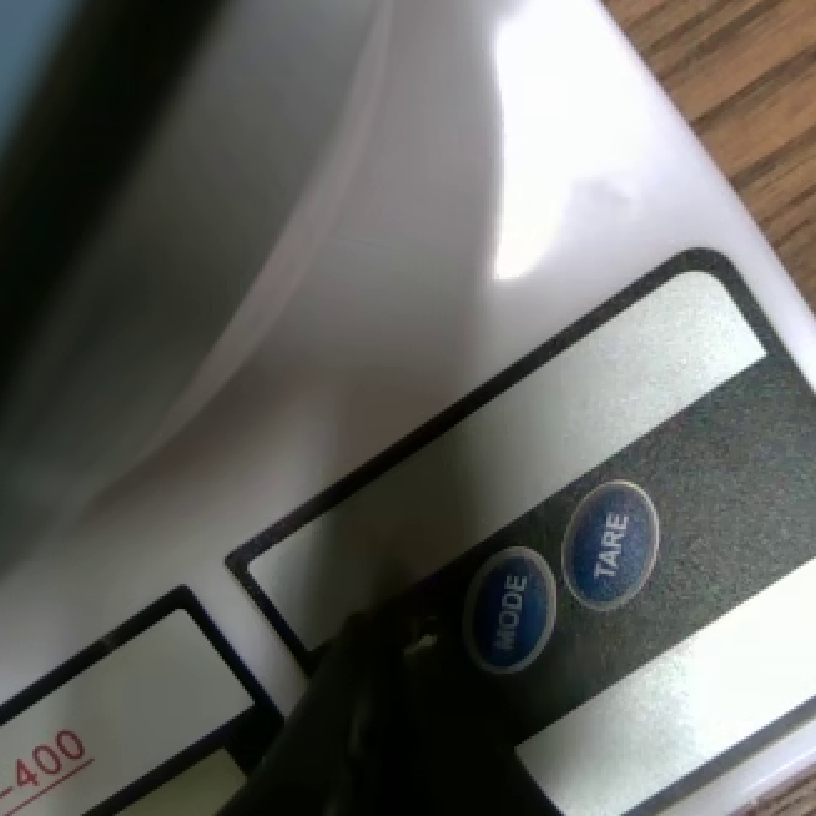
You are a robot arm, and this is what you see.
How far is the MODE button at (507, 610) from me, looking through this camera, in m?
roughly 0.096 m
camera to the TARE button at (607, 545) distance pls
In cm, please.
roughly 9.6 cm
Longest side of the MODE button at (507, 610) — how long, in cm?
roughly 1.5 cm
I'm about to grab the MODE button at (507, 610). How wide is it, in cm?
roughly 1.0 cm
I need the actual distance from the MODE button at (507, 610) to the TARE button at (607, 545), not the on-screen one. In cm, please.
roughly 1.4 cm
